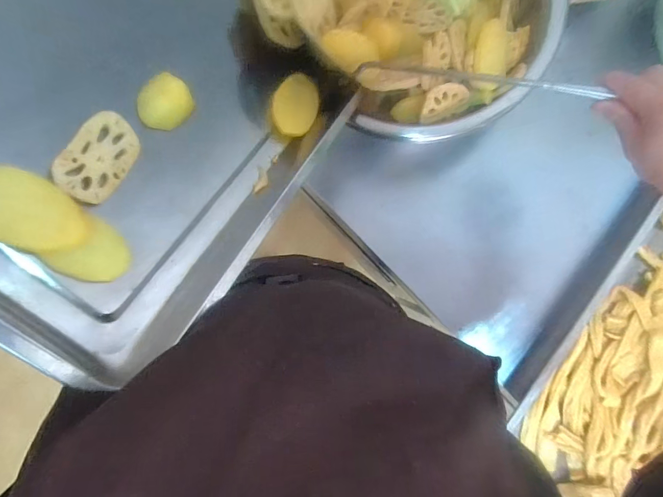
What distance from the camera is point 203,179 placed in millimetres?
378

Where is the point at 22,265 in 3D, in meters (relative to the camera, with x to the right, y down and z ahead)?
(-0.220, 0.012, 0.271)

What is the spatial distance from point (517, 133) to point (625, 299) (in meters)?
0.29

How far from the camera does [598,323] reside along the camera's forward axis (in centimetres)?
59.8

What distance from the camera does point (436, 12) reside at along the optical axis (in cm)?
49.2

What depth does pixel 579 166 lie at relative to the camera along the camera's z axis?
628 millimetres

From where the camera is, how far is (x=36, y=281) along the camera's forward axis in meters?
0.28

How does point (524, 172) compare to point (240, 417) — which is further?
point (524, 172)

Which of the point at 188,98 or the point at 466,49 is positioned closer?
the point at 188,98

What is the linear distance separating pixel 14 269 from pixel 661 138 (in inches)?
20.93

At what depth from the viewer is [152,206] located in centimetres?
34.1

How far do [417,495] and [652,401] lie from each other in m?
0.57

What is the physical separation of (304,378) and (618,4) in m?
0.75

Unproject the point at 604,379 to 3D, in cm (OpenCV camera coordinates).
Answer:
(38.3, 18.6, 58.9)

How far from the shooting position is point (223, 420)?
0.695 feet

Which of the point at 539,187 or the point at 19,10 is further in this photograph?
the point at 539,187

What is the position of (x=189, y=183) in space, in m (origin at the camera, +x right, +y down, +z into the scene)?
(-0.134, -0.061, 0.367)

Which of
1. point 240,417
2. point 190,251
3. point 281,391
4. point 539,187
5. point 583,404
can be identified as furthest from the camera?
point 539,187

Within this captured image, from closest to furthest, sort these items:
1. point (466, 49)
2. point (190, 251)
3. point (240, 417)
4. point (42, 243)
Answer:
point (240, 417)
point (42, 243)
point (190, 251)
point (466, 49)

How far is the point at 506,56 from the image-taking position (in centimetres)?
52.2

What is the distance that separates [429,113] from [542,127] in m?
0.24

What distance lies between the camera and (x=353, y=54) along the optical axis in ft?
1.45

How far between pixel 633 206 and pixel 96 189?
67.1cm
